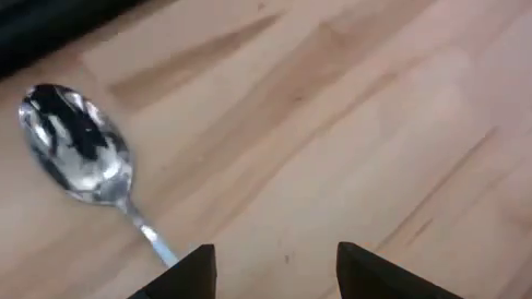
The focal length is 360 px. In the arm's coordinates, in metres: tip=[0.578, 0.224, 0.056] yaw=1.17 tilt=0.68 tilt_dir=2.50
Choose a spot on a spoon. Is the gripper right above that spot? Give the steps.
Spoon: at (74, 140)
Spot straight below the gripper: (244, 275)
Offset right in the picture ≈ -0.076 m
Offset up in the picture ≈ 0.054 m
Picture right, in the arm's axes = (cos(yaw), sin(yaw)) = (cos(1.17), sin(1.17)) = (0.390, 0.921)
Picture up, in the arm's axes = (-sin(yaw), cos(yaw)) = (-0.921, 0.390)
Move = offset right × picture right + offset up × picture up = -0.076 × (0.390, 0.921) + 0.054 × (-0.921, 0.390) = (-0.079, -0.049) m
New position = tip + move = (0.578, 0.224) + (-0.079, -0.049) = (0.499, 0.175) m
Length of the move = √((-0.079)² + (-0.049)²) = 0.093 m
Lined up (within 0.02 m)? 0.093 ≥ 0.02, so no
